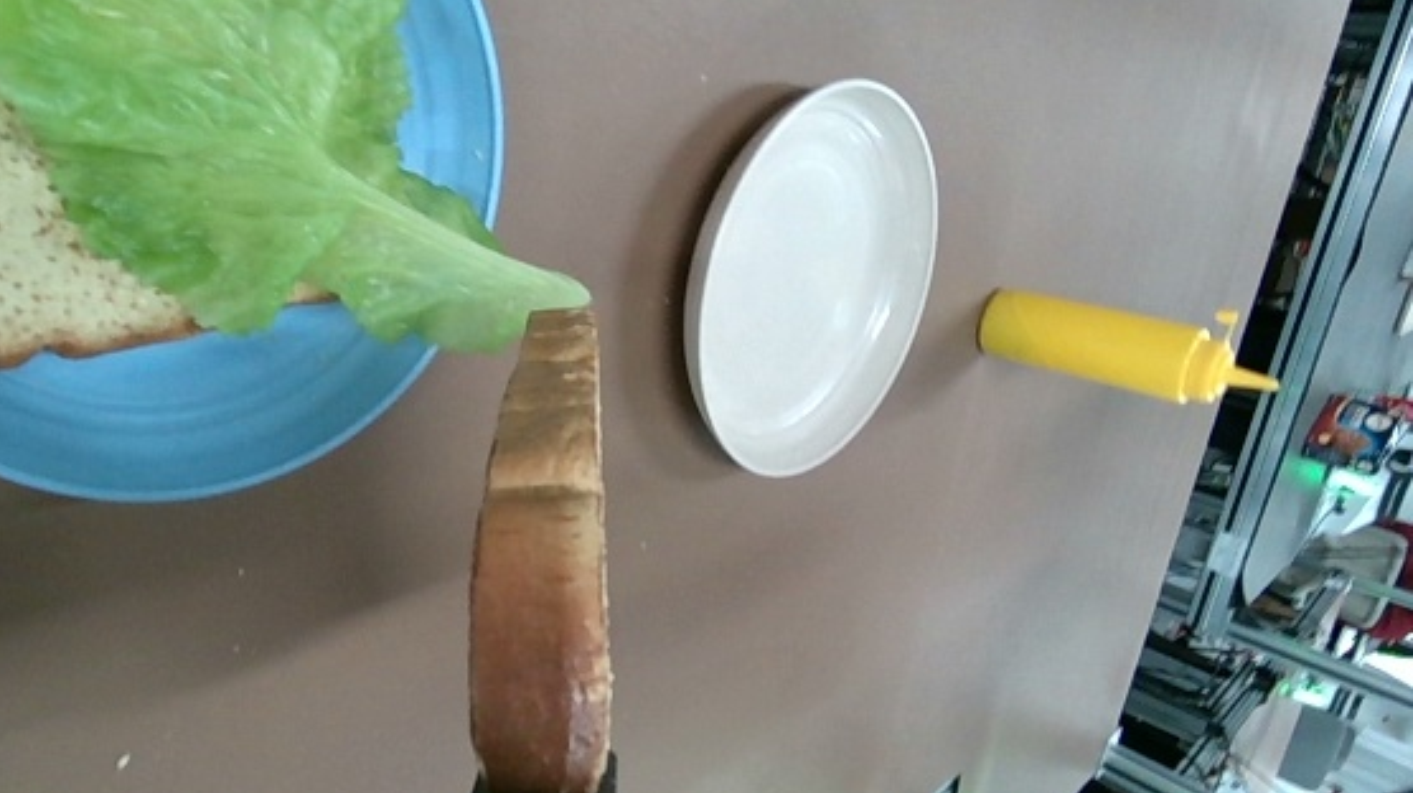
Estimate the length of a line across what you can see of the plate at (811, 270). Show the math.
True size: about 19.8 cm
Edge pixels: (746, 467), (874, 83)
Size in pixels = sqrt((874 - 746)^2 + (467 - 83)^2) = 405 px
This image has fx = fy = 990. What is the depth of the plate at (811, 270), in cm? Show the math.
Depth = focal length * true size / size in pixels = 990 * 19.8 / 405 = 48.4 cm
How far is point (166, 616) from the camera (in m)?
0.326
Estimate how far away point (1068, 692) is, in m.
1.219
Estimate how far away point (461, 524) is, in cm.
40.7
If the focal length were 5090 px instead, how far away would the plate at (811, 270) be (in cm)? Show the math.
Depth = focal length * true size / size in pixels = 5090 * 19.8 / 405 = 248.8 cm
